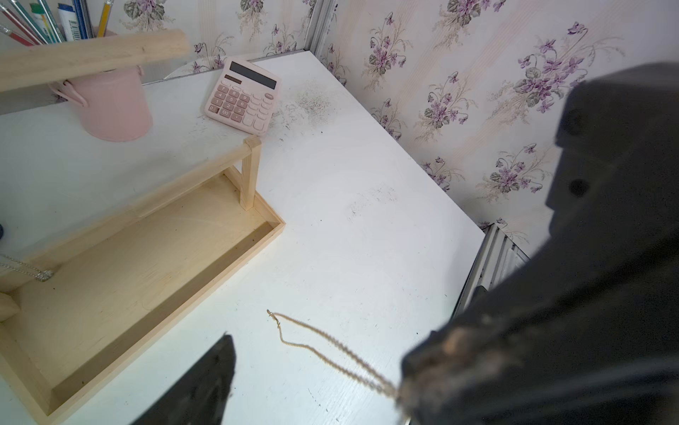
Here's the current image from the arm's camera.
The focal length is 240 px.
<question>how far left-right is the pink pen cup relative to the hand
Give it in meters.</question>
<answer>left 0.307 m</answer>
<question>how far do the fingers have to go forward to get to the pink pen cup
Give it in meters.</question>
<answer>0.287 m</answer>
